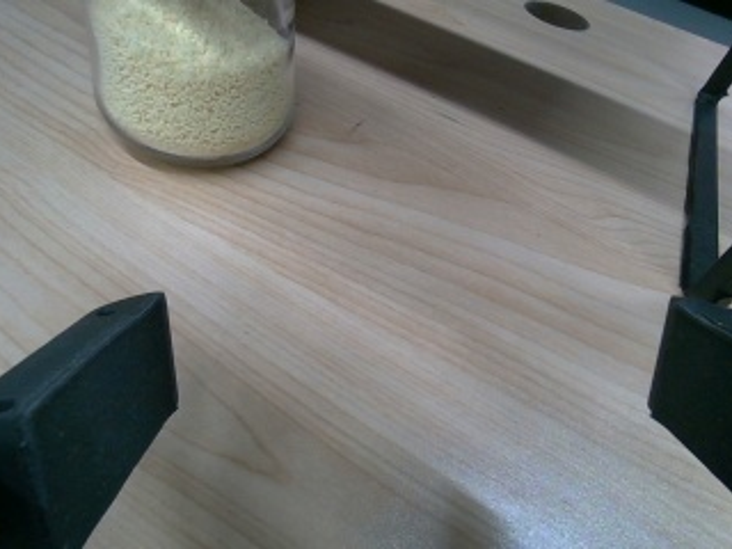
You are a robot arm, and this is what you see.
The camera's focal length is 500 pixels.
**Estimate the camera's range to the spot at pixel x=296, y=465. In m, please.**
0.073 metres

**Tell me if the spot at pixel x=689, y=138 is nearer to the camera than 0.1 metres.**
no

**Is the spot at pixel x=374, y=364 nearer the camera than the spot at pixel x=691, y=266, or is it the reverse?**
the spot at pixel x=374, y=364

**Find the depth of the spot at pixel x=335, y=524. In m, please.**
0.069 metres

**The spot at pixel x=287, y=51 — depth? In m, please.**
0.103 metres

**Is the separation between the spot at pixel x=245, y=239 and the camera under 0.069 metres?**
no

